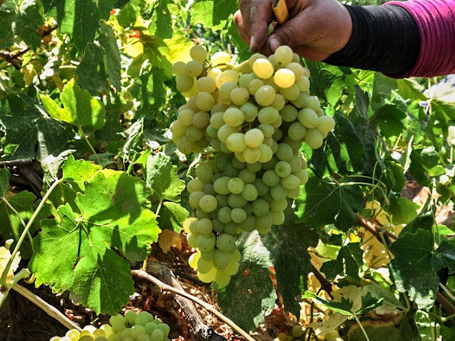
(1) How far is the bunch of green grapes seen at <243, 148> located from the grape leaf seen at <96, 242>? Tell me briefly.
Solution: Just about 263 millimeters.
(2) What's the camera-distance offset of the grape leaf seen at <96, 242> beyond the bunch of green grapes seen at <243, 148>? Tell me briefly.
Solution: My estimate is 166 millimeters.
(3) What depth would a depth sensor at the camera report for pixel <71, 221>? Tell me briefly.
Solution: Roughly 1022 millimeters from the viewpoint.
(4) Please report the distance between the lens and pixel <374, 49>. Tell me briefly.
Solution: That's 1186 millimeters.
(5) What's the camera's distance to pixel <314, 156>? Tell me briefly.
Solution: I'd estimate 1182 millimeters.
